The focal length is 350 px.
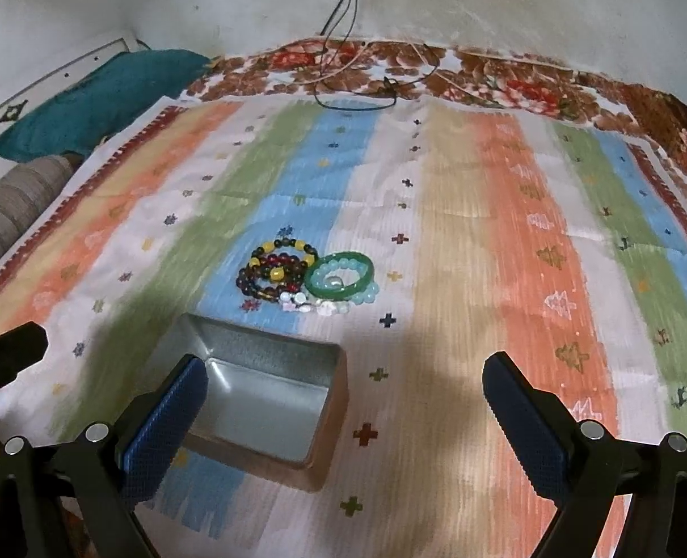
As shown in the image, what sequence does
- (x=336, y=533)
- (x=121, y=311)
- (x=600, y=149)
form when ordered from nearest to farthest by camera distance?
1. (x=336, y=533)
2. (x=121, y=311)
3. (x=600, y=149)

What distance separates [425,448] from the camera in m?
0.239

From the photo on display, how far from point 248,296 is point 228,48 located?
3.430 ft

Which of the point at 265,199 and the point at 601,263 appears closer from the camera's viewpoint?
the point at 601,263

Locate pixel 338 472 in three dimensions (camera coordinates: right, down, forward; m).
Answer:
(-0.004, 0.143, 0.231)

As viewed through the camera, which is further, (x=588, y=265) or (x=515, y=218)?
(x=515, y=218)

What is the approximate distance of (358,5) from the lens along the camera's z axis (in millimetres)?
793

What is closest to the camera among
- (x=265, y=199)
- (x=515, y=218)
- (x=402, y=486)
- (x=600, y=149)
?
(x=402, y=486)

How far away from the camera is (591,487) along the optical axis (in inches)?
1.88

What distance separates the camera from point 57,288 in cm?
37.5

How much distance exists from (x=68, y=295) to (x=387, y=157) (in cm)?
52.5

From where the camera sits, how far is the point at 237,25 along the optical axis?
89.6 centimetres

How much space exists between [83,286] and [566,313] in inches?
23.36

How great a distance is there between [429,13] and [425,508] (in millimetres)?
1095

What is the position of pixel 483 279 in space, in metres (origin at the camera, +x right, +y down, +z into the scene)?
(0.150, 0.002, 0.357)

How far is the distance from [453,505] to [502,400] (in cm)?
16.5

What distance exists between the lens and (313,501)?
0.214 meters

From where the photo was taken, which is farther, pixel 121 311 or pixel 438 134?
pixel 438 134

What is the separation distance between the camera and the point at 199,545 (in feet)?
0.593

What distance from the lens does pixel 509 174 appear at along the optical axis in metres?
0.493

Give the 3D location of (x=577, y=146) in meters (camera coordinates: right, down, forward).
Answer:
(0.486, -0.272, 0.567)

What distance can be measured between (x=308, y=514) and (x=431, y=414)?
12.4 cm

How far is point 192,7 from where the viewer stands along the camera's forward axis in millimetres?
851
